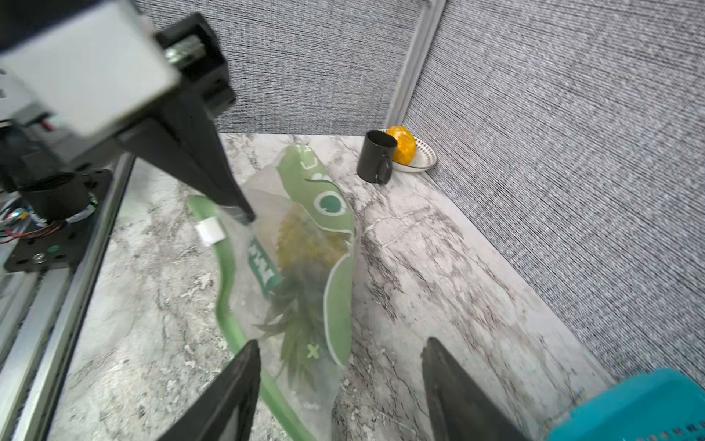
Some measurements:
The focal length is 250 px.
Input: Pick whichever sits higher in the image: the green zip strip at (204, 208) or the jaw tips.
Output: the green zip strip at (204, 208)
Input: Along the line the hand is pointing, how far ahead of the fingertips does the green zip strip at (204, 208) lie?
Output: ~7.3 cm
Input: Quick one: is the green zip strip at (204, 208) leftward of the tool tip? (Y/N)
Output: Y
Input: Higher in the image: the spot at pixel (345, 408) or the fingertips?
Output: the fingertips
